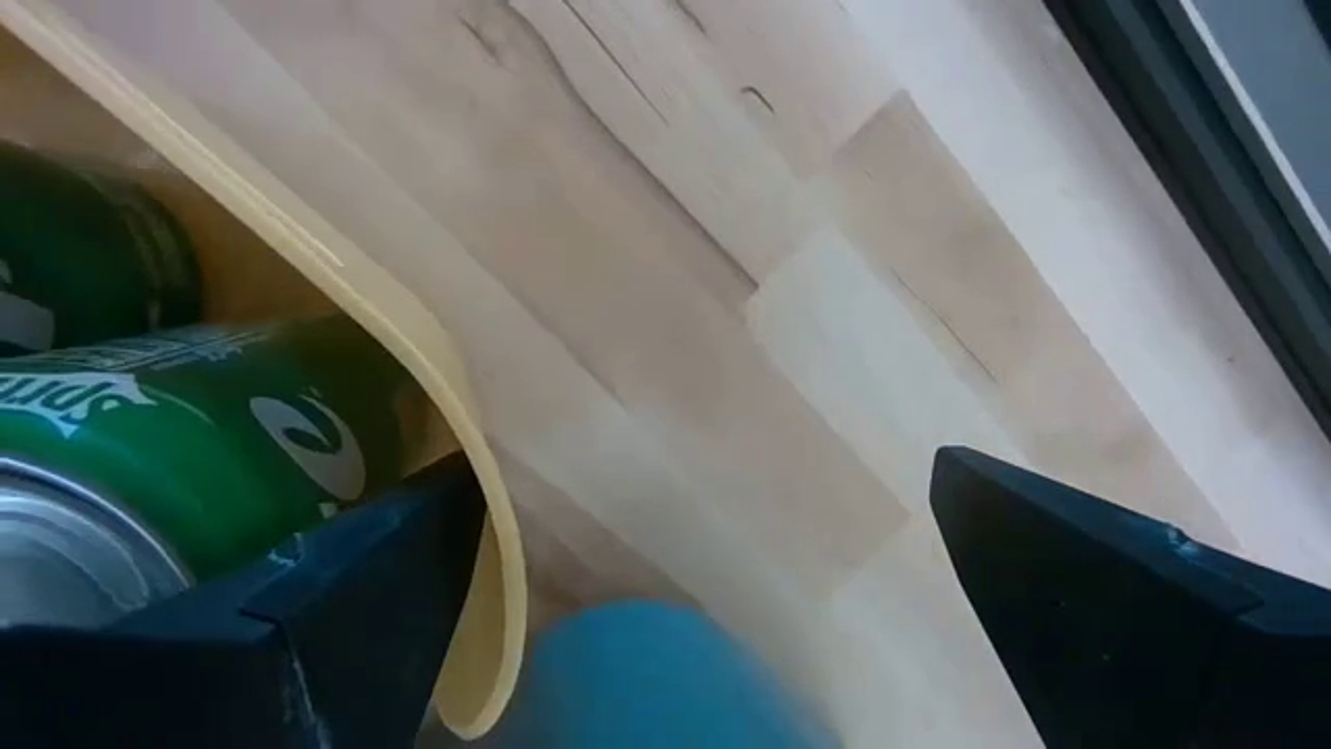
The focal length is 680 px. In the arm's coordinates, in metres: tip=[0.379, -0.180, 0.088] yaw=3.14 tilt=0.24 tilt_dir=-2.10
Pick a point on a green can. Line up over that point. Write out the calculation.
Green can: pixel (188, 469)
Spot straight below the gripper: (653, 379)
Gap right in the picture ≈ -0.077 m
Gap up in the picture ≈ 0.008 m, ignoring height (the point only appears below the landing spot because of the viewpoint)
Picture right, in the arm's axes = (cos(yaw), sin(yaw)) = (cos(3.14), sin(3.14)) = (-1.000, 0.002)
Picture up, in the arm's axes = (-sin(yaw), cos(yaw)) = (-0.002, -1.000)
Move = gap right · picture right + gap up · picture up = -0.077 · (-1.000, 0.002) + 0.008 · (-0.002, -1.000) = (0.077, -0.008) m
New position = tip + move = (0.379, -0.180) + (0.077, -0.008) = (0.456, -0.188) m
Distance to move = √(0.077² + (-0.008)²) = 0.077 m
Already lined up (within 0.02 m)? 0.077 ≥ 0.02, so no
